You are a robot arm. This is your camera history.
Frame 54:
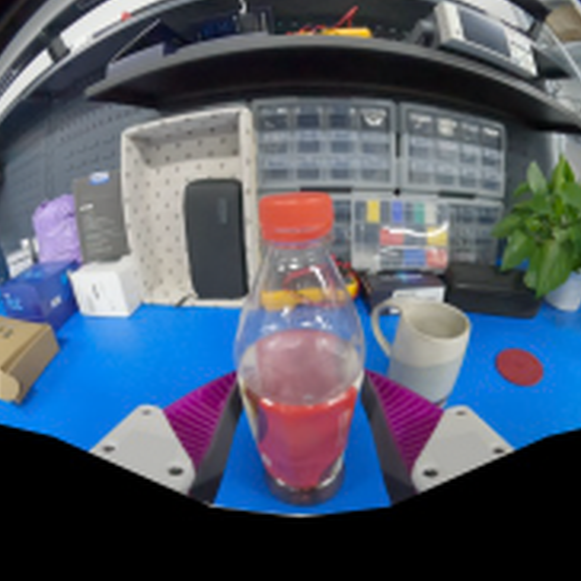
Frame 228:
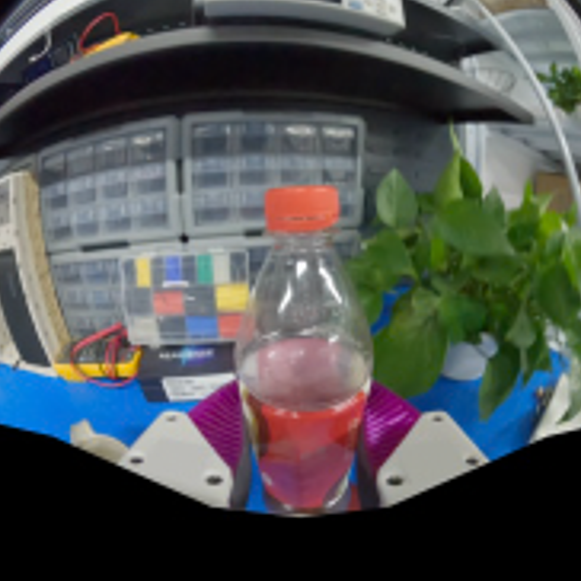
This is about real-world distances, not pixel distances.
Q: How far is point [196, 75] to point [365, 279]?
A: 367 millimeters.
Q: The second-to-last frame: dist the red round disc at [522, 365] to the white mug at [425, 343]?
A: 231 millimeters.
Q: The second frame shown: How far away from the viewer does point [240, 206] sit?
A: 391 millimeters.
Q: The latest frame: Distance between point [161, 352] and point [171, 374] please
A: 51 millimeters.
